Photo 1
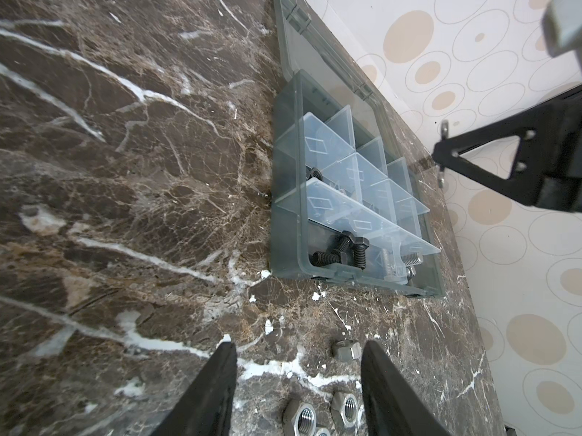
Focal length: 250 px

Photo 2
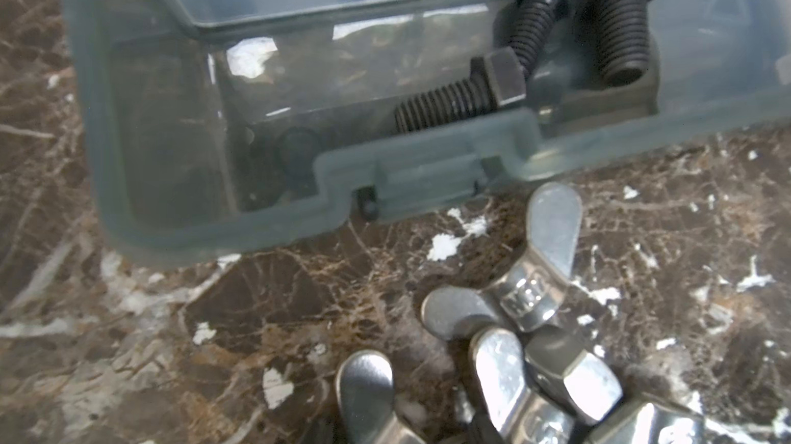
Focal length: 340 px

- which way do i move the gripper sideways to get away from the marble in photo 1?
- Right.
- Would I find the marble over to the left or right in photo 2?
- Left.
